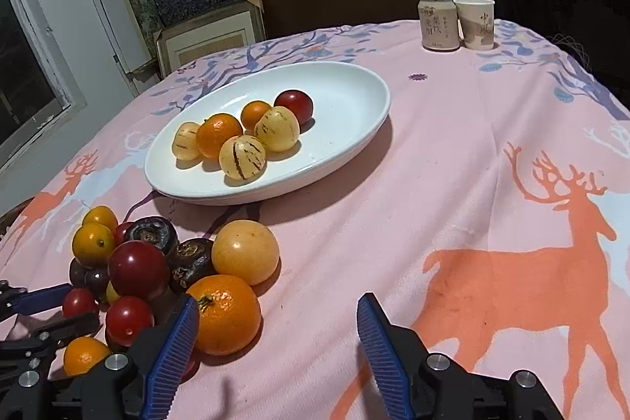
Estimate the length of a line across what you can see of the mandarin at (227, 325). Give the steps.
Real size ≈ 4.3 cm
Edge pixels: (219, 274), (232, 354)
Apparent size = √((232 - 219)² + (354 - 274)²) = 81 px
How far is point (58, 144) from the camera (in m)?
1.175
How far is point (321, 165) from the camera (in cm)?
21.6
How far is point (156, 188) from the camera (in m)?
0.258
